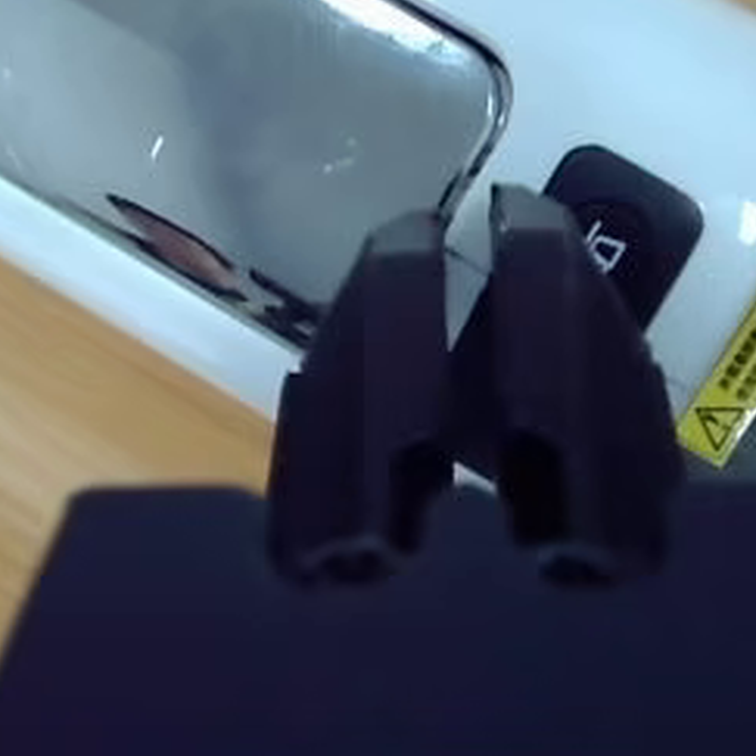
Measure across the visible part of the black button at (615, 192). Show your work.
Real span ≈ 2.0 cm
Edge pixels: (582, 147), (675, 275)
Span in pixels = √((675 − 582)² + (275 − 147)²) = 158 px
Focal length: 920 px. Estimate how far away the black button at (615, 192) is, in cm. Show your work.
Distance from the camera = focal length × real span / span in pixels = 920 × 2.0 / 158 = 11.6 cm
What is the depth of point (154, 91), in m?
0.128
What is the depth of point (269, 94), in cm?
12.6
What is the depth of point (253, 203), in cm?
12.9
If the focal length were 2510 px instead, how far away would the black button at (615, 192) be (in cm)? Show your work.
Distance from the camera = focal length × real span / span in pixels = 2510 × 2.0 / 158 = 31.8 cm
